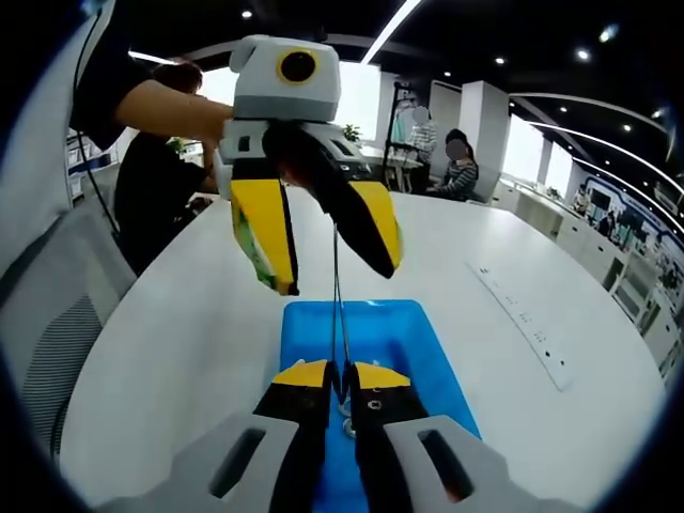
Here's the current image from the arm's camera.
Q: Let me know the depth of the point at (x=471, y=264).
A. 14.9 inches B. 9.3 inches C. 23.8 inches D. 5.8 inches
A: A.
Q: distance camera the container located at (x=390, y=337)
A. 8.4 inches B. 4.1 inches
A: A.
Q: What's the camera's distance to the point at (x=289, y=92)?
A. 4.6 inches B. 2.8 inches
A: A.
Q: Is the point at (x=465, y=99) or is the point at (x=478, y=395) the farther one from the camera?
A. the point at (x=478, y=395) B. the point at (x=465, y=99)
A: B.
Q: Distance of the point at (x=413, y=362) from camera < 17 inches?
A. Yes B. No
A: A.
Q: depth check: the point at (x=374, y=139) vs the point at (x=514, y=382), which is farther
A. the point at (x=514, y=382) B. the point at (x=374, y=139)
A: B.
